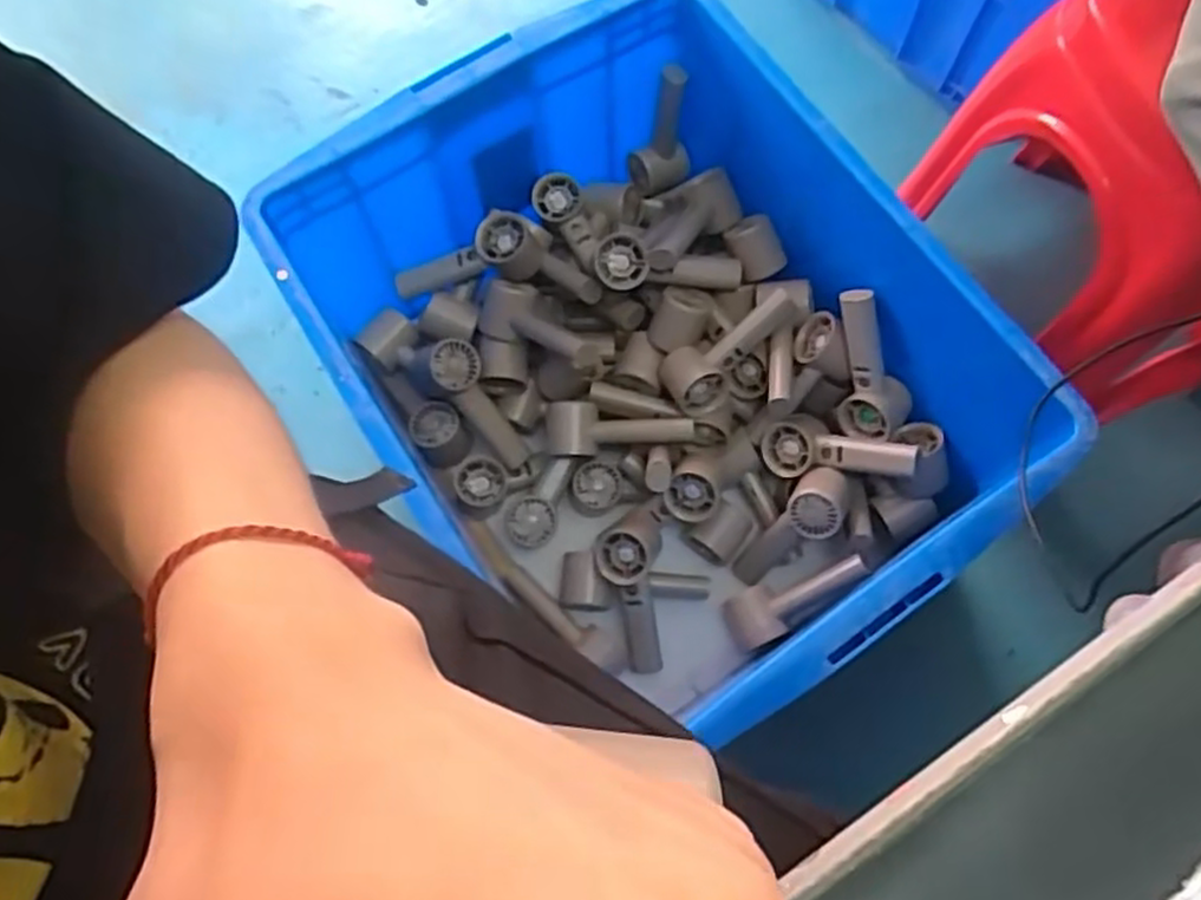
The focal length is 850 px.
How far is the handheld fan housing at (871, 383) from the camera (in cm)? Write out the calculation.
Opposite edges: (871, 290), (868, 438)
Physical size ≈ 14.6 cm
Size in pixels = √((871 − 868)² + (438 − 290)²) = 148 px
Distance from the camera = focal length × physical size ÷ size in pixels = 850 × 14.6 ÷ 148 = 83.9 cm
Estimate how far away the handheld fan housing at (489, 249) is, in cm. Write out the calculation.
Opposite edges: (397, 275), (546, 251)
Physical size ≈ 16.4 cm
Size in pixels = √((546 − 397)² + (275 − 251)²) = 151 px
Distance from the camera = focal length × physical size ÷ size in pixels = 850 × 16.4 ÷ 151 = 92.3 cm
